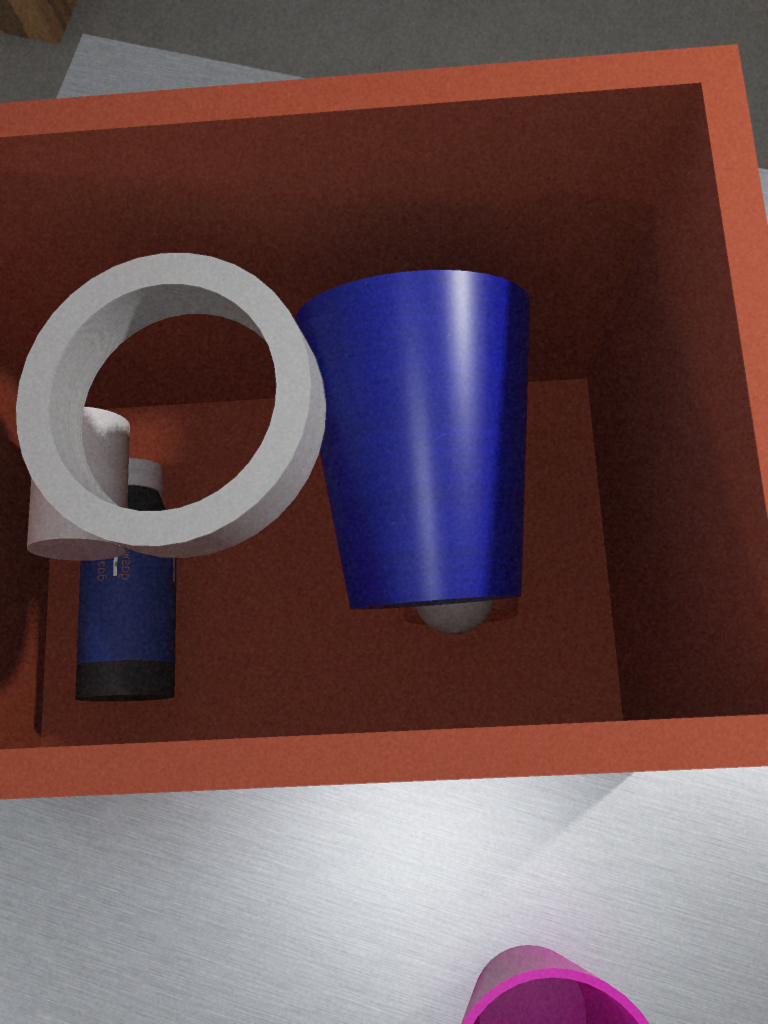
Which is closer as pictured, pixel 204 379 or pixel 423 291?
pixel 423 291

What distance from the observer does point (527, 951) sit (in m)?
0.384

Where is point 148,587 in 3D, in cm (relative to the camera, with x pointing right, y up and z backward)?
(-10.7, -3.4, -42.2)

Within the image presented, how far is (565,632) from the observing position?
44.4 centimetres

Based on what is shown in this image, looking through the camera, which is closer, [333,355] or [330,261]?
[333,355]

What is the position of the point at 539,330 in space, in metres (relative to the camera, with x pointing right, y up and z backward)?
(0.070, 0.082, -0.418)

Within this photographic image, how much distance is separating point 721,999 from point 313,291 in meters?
0.348

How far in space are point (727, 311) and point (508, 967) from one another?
0.817 ft

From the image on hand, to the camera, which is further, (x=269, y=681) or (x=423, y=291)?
(x=269, y=681)

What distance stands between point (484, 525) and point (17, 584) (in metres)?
0.241

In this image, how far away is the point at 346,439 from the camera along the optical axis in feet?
1.012

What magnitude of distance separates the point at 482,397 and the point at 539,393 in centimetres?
18.0

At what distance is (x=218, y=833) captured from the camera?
0.433 metres

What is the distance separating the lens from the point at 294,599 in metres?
0.456

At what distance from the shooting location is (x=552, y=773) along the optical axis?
221mm

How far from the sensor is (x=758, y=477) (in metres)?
0.238

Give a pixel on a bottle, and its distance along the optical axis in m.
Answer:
[128, 613], 0.415 m

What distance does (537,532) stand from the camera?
457 millimetres
